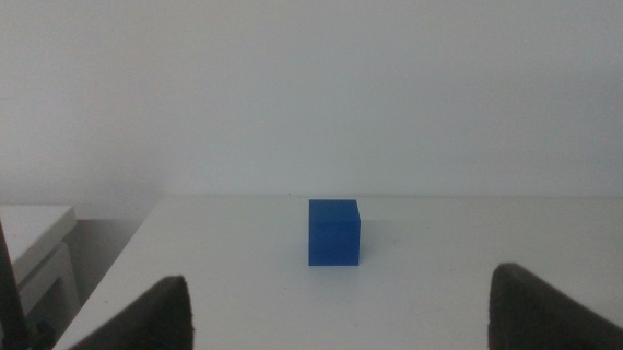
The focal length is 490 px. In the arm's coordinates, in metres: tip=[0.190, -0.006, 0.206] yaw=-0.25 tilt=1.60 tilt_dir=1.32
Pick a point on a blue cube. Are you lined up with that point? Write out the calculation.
Blue cube: pixel (334, 233)
Going straight down, the gripper lands: below the image
Error right in the image ≈ 0.003 m
Error up in the image ≈ 0.330 m
Image right, in the arm's axes = (cos(yaw), sin(yaw)) = (cos(-0.25), sin(-0.25)) = (0.969, -0.247)
Image up, in the arm's axes = (-sin(yaw), cos(yaw)) = (0.247, 0.969)
Move = error right × image right + error up × image up = 0.003 × (0.969, -0.247) + 0.330 × (0.247, 0.969) = (0.084, 0.319) m
Target = tip + move = (0.190, -0.006) + (0.084, 0.319) = (0.274, 0.313) m
Distance to move = √(0.084² + 0.319²) = 0.330 m
Lined up (within 0.02 m)? 0.330 ≥ 0.02, so no
